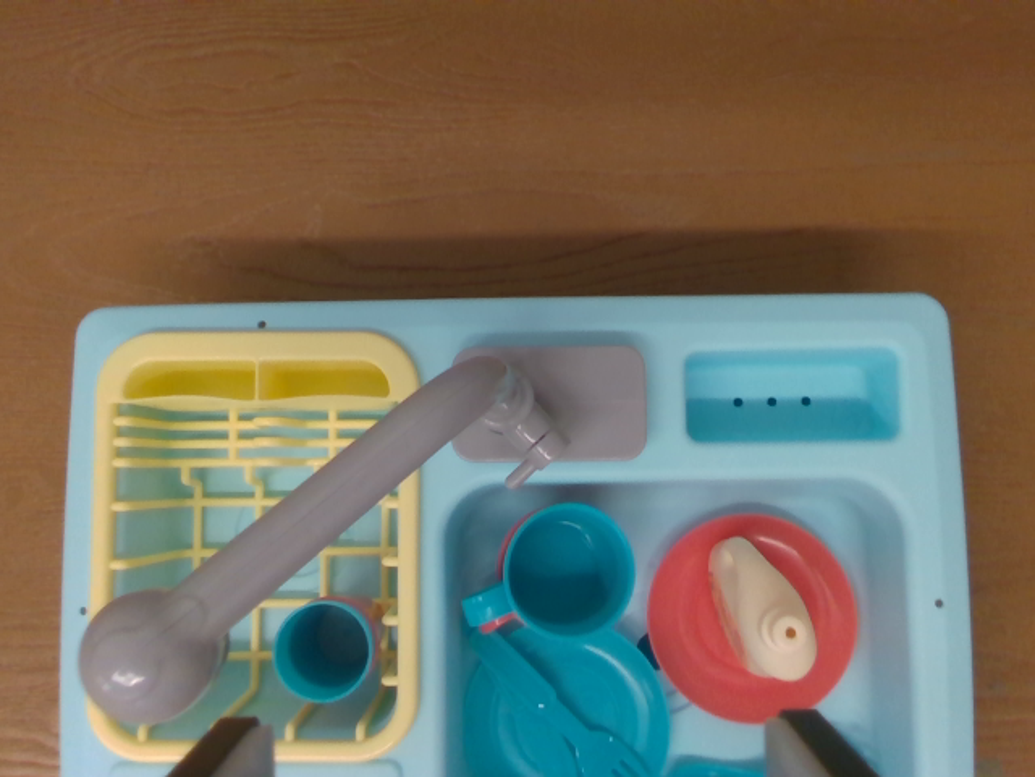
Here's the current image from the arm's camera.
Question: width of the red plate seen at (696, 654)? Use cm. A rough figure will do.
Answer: 10 cm

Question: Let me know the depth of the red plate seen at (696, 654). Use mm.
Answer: 476 mm

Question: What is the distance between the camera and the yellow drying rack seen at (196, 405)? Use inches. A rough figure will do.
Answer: 18 in

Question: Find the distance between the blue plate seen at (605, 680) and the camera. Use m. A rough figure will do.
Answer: 0.48 m

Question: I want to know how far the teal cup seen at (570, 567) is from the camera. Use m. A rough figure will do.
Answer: 0.47 m

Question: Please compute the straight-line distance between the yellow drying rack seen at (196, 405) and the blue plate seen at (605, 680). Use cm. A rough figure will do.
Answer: 23 cm

